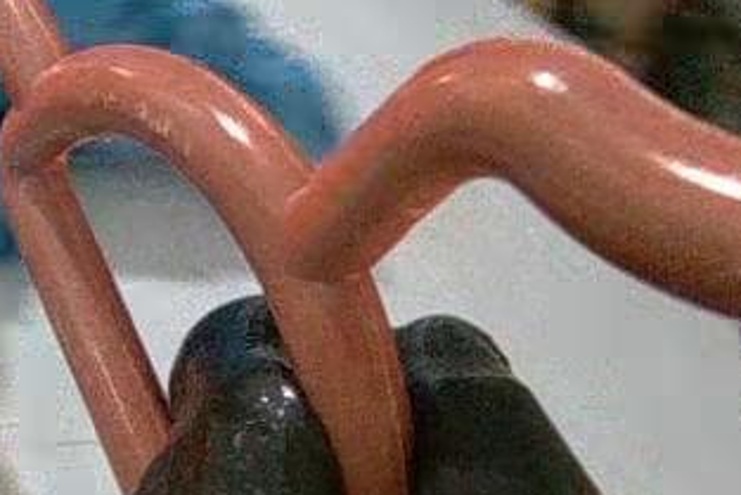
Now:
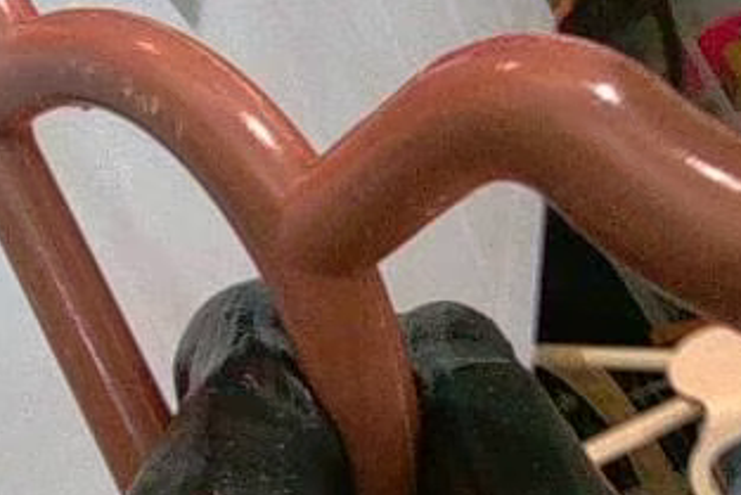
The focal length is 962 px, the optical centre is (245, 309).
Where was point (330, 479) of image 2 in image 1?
on the gripper
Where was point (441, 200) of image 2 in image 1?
on the gripper
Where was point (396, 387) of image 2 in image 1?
on the gripper
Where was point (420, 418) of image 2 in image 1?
on the gripper
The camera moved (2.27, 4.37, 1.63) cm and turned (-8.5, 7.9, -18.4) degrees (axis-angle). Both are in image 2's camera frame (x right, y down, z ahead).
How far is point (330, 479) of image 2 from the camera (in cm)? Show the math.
Match in image 1: it moves with the camera, so can't triangulate
Depth ≈ 6.9 cm
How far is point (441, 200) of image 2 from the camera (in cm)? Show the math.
Match in image 1: it moves with the camera, so can't triangulate
Depth ≈ 6.2 cm
